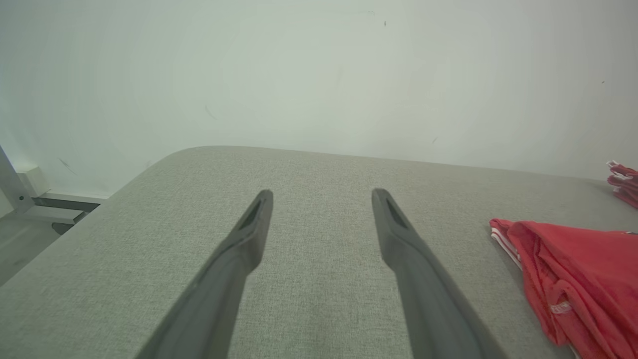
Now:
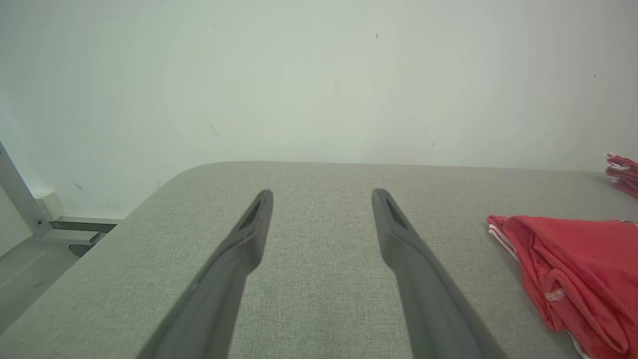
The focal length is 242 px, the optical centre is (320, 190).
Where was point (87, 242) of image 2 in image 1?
[71, 221]
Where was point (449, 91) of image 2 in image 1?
[456, 87]
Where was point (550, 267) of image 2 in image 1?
[556, 278]
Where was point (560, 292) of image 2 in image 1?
[566, 305]
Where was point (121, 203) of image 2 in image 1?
[108, 183]
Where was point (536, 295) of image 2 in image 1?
[539, 306]
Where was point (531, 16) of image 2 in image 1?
[546, 14]
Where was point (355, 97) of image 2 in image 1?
[358, 86]
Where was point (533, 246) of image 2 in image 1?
[539, 254]
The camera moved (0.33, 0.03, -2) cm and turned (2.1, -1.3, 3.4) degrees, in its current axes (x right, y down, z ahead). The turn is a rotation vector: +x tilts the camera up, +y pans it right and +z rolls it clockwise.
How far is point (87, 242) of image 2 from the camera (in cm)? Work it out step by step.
Same point in image 1: (71, 221)
Lens distortion: too large to triangulate
Depth by eye ≈ 70.6 cm
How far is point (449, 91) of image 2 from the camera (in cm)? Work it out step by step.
Same point in image 1: (456, 87)
Lens distortion: small
Without the rotation = (456, 87) rotated by (-2.1, 1.3, -3.4) degrees = (455, 88)
Disparity in x = 455 - 449 = 6 px, too small to triangulate
Depth by eye ≈ 59.0 cm
